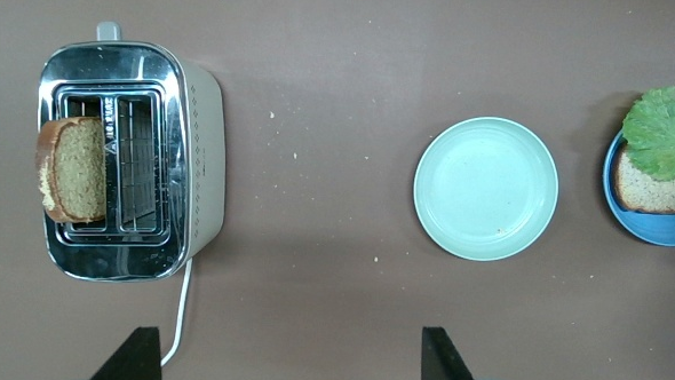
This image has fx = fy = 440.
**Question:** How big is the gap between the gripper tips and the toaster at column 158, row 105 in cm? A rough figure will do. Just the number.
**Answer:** 34

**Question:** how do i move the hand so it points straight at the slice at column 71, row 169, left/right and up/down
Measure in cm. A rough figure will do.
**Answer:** 23 left, 4 up

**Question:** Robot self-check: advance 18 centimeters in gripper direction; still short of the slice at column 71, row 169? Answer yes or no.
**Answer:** yes

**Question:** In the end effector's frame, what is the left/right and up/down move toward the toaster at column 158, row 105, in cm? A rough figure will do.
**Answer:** 15 left, 10 up

